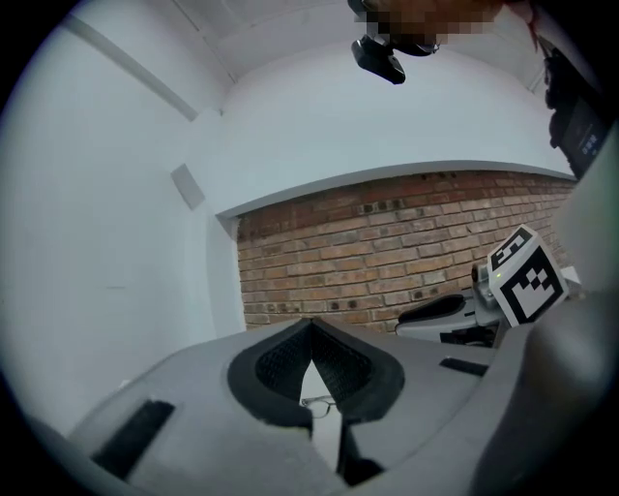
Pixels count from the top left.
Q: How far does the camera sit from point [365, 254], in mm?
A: 608 millimetres
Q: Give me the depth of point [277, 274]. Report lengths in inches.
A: 27.9 inches
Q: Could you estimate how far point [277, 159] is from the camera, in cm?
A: 61.7 centimetres
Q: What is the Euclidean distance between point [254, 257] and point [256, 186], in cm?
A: 36.5 centimetres
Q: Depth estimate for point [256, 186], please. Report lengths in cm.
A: 62.7 centimetres
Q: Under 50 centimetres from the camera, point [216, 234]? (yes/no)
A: no
